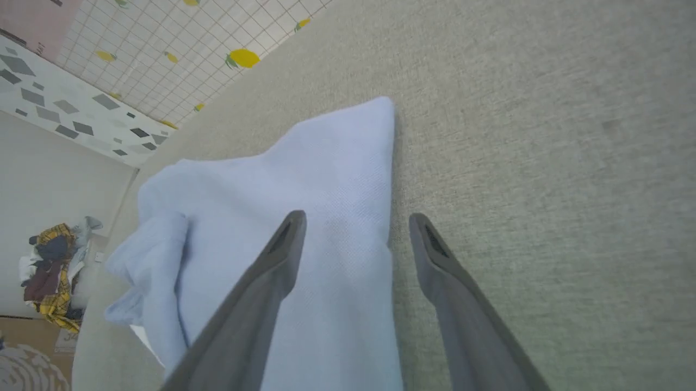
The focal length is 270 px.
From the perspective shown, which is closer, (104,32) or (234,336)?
(234,336)

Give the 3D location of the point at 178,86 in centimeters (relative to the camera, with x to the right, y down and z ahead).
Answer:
(-66.4, -42.3, 103.2)

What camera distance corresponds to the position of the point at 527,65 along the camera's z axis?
122 millimetres

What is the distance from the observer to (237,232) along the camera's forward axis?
0.177 m

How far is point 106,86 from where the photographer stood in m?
1.010

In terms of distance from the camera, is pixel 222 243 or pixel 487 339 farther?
pixel 222 243

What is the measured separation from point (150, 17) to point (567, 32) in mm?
1079

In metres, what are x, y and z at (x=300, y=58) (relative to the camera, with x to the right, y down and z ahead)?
(-0.046, -0.133, 0.261)

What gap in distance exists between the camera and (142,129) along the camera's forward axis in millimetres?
1252

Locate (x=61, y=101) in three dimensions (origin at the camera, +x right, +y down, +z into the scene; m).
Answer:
(-1.192, -0.387, 1.051)

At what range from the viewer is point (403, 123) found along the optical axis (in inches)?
5.94

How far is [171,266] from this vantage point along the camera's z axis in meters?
0.179

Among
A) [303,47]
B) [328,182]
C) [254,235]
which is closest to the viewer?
[328,182]

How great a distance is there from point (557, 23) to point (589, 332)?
0.434 feet

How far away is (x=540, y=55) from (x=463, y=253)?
0.098m

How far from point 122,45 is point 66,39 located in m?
0.179

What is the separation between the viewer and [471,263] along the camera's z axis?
105mm

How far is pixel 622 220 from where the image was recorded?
0.083m

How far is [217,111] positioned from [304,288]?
0.304 metres

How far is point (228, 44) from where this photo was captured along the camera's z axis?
0.879 m

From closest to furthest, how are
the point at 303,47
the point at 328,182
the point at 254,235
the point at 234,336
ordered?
1. the point at 234,336
2. the point at 328,182
3. the point at 254,235
4. the point at 303,47

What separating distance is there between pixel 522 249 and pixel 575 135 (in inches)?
1.93

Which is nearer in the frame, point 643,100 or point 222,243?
point 643,100
